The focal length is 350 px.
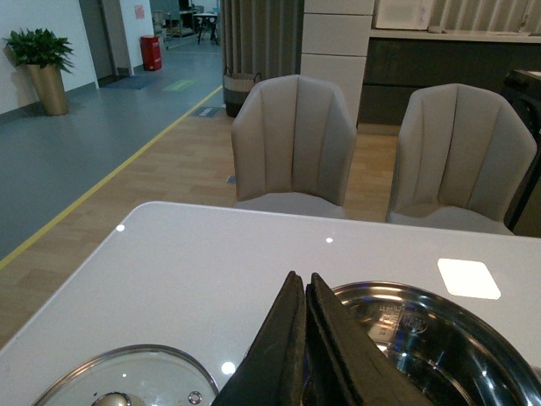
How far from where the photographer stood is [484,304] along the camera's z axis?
0.57 meters

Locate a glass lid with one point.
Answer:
(124, 380)

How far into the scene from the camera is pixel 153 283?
608 mm

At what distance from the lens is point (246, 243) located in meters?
0.72

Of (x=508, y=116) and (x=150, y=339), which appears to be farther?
(x=508, y=116)

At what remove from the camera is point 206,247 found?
703mm

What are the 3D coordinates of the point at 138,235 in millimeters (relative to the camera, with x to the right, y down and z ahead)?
(-280, 69, 738)

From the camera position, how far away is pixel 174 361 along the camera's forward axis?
1.537 ft

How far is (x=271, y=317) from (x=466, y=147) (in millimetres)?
1350

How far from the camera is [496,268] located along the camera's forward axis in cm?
65.3

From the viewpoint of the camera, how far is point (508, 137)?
3.767 ft

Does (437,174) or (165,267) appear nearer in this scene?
(165,267)

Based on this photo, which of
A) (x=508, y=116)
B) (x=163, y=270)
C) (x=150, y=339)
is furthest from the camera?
(x=508, y=116)

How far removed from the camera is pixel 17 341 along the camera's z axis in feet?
1.62

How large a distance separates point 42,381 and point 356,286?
0.42 m

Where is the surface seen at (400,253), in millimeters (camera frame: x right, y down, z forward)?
(258, 101, 691)

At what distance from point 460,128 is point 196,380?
1.18 metres
